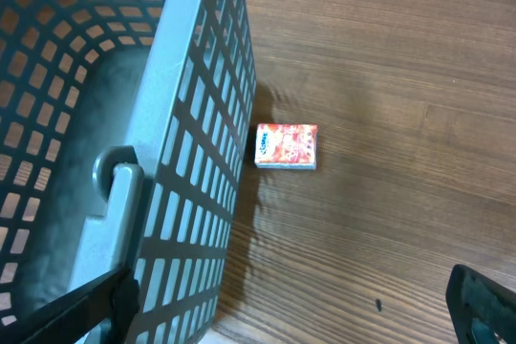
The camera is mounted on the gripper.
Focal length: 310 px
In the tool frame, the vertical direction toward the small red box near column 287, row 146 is down.
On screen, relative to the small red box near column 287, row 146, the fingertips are lower.
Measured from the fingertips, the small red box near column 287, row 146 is 28cm away.
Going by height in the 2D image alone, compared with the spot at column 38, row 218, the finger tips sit lower.
